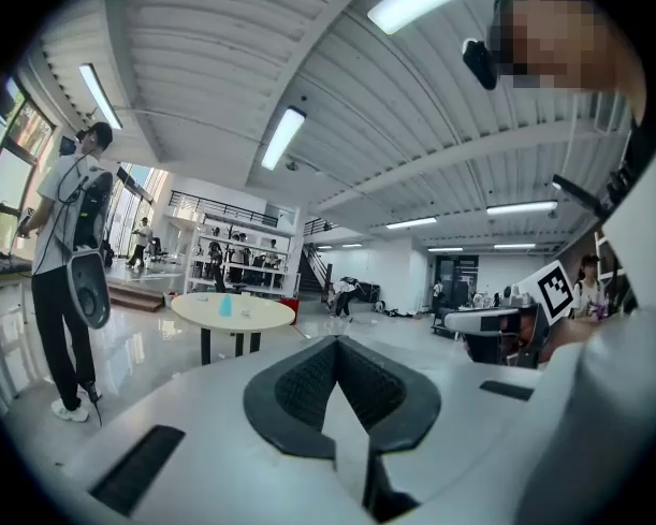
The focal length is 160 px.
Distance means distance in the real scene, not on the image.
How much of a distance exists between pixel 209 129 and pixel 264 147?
0.89 meters

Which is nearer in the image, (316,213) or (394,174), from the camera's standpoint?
(394,174)

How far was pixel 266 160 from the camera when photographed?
194.8cm

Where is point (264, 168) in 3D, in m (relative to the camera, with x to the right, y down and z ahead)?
(-1.215, -1.794, 2.716)

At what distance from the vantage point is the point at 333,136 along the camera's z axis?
180.2cm

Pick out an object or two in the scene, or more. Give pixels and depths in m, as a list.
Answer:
- blue cup [224, 305]: 0.954 m
- table [250, 315]: 1.093 m

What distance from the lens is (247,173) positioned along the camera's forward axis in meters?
2.62

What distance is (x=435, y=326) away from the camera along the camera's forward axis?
332.4cm

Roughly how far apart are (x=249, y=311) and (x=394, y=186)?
2.97m

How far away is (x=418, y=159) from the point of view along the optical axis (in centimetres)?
183.7

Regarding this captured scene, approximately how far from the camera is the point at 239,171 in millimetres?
2831

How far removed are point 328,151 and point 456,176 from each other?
2.03m

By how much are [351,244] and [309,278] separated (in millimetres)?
2377

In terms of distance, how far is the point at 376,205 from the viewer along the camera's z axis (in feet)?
11.78

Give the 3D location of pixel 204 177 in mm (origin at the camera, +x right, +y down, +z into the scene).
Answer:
(-2560, -1735, 2657)

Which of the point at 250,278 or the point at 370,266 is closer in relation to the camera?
the point at 250,278

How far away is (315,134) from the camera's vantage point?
1.81 m

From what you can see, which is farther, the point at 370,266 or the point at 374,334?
the point at 370,266
